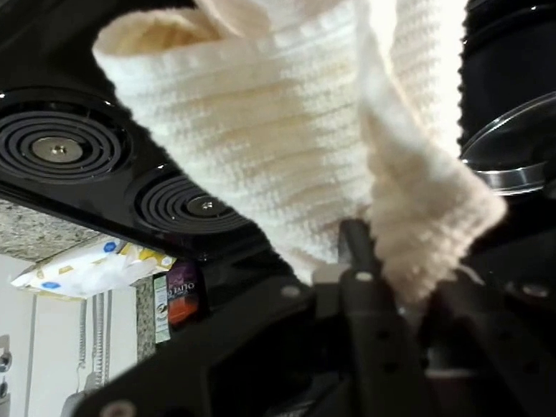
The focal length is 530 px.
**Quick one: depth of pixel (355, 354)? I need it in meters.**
About 0.092 metres

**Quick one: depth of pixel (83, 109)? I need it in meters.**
About 0.547 metres

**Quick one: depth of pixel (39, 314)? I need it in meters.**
About 1.462 metres

